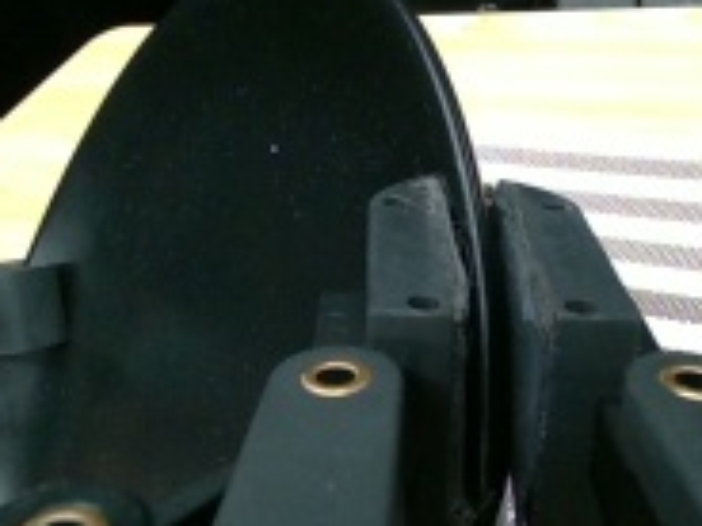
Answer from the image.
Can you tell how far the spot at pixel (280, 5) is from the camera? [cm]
Close to 18.2 cm.
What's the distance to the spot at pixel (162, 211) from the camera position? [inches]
Depth: 8.6 in.
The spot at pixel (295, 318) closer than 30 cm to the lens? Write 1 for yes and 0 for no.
1
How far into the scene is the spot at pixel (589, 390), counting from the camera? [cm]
7.8 cm or so.
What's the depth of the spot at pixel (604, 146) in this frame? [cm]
The spot at pixel (604, 146) sits about 34.2 cm away.
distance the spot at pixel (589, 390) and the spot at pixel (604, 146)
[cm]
Roughly 28.4 cm.
